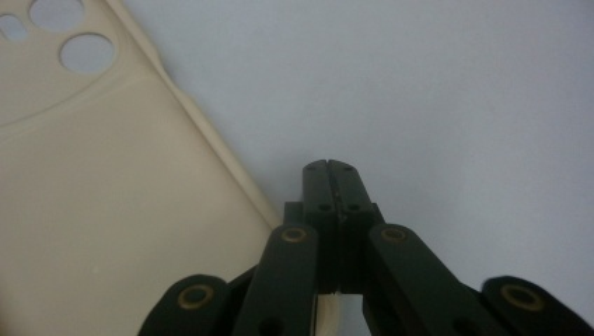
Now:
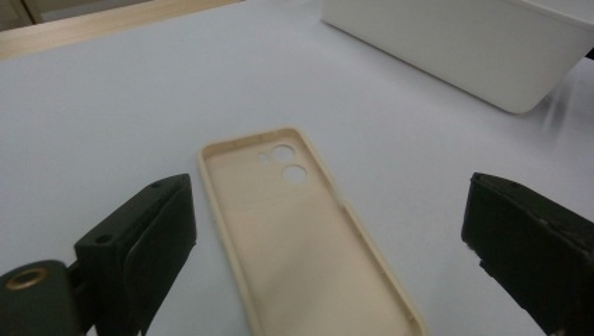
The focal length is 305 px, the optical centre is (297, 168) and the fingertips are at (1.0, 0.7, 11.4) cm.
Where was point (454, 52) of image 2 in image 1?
out of view
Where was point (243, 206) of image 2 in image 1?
out of view
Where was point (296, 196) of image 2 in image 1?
[94, 98]
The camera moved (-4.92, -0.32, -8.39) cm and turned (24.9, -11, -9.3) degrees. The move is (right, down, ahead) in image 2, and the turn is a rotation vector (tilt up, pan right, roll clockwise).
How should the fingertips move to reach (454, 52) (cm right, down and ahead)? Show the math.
Same point in image 1: out of view, so can't triangulate
Depth by eye ≈ 30.0 cm
Right of the camera ≈ 15.6 cm
Down from the camera ≈ -11.5 cm
From the fingertips = (right, down, depth) − fingertips = (15.6, -11.5, 30.0) − (1.0, 0.7, 11.4) = (14.6, -12.2, 18.6) cm
Between the fingers? no
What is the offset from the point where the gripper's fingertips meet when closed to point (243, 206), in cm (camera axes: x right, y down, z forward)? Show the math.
Same point in image 1: out of view, so can't triangulate
Depth by eye ≈ 19.7 cm
Right of the camera = (x − centre x) × depth / focal length = (243 − 297) × 19.7 / 305 = -3.5 cm
Down from the camera = (y − centre y) × depth / focal length = (206 − 168) × 19.7 / 305 = 2.5 cm
From the fingertips = (right, down, depth) − fingertips = (-3.5, 2.5, 19.7) − (1.0, 0.7, 11.4) = (-4.5, 1.8, 8.3) cm
Between the fingers? no
